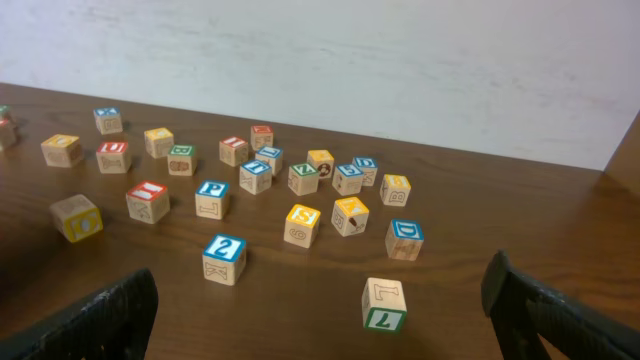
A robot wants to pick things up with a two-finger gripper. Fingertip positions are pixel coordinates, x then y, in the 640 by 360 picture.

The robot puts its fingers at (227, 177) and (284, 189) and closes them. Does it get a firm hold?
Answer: Yes

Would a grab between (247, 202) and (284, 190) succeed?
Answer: No

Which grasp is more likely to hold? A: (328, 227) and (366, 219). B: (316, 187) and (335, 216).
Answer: A

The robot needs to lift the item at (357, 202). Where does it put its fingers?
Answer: [[323, 226], [370, 219]]

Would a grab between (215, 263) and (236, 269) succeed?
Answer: No

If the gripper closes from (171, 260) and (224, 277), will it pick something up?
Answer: No

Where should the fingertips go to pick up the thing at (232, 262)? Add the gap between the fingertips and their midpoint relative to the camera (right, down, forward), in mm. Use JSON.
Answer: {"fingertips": [[199, 258], [253, 274]], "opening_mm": 53, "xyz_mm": [-84, 81, 299]}

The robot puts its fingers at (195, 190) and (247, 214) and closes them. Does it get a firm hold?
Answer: Yes

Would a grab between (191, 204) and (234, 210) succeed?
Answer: Yes

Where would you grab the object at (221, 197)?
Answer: [[191, 202], [236, 210]]

